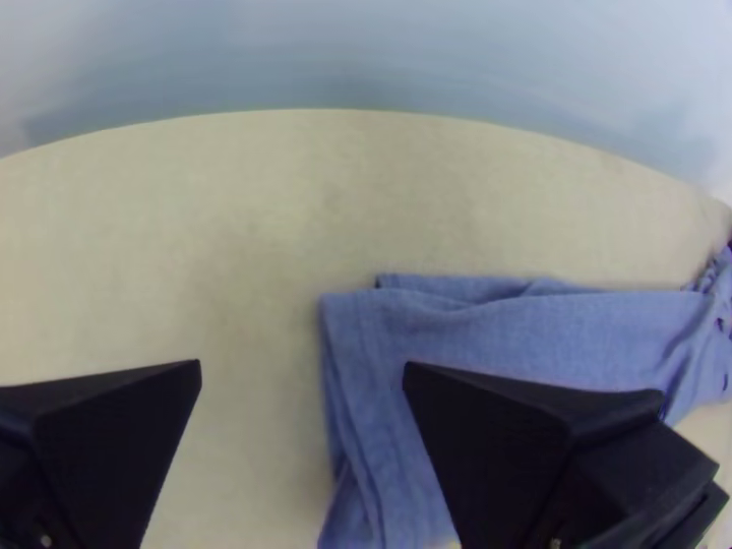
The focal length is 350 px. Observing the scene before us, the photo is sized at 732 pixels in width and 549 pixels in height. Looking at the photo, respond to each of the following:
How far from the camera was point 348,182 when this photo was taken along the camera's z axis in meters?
0.20

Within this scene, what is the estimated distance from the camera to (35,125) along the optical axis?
254mm

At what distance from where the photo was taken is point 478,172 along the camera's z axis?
228mm

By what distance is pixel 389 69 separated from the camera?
1.080 feet

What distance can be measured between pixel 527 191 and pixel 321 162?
0.15 meters

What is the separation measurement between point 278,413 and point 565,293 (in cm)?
19.4

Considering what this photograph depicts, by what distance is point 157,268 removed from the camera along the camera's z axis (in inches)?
6.54

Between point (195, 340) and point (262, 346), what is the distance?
1.40 inches

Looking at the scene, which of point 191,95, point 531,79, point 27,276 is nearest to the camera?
point 27,276

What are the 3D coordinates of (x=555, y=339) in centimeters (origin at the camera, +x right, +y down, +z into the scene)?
(12.2, 3.9, 19.8)

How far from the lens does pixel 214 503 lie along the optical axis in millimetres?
142

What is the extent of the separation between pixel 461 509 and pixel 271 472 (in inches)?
4.56

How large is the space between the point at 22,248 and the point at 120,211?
0.08 metres

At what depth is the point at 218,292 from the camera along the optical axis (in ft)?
0.56

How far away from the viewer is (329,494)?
158 mm

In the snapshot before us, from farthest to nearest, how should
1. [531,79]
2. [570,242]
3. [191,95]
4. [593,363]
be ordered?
[531,79]
[191,95]
[570,242]
[593,363]

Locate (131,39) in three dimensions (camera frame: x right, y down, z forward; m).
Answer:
(-0.204, -0.226, 0.217)

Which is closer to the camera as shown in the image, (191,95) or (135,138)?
(135,138)

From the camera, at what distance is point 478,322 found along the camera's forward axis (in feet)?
0.61

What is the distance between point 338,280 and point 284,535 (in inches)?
5.68

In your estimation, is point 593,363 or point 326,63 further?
point 326,63

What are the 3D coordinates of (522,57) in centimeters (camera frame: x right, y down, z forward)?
(18.7, -23.8, 31.1)

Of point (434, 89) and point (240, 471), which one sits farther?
point (434, 89)
